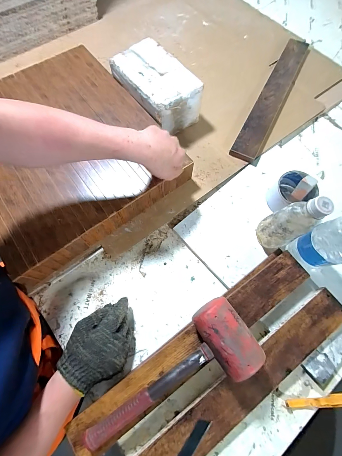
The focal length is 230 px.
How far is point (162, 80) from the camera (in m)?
0.494
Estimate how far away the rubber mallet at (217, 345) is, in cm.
32.4
